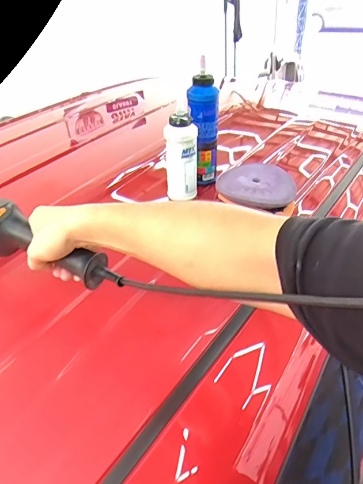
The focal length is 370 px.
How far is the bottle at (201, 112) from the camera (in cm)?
74.5
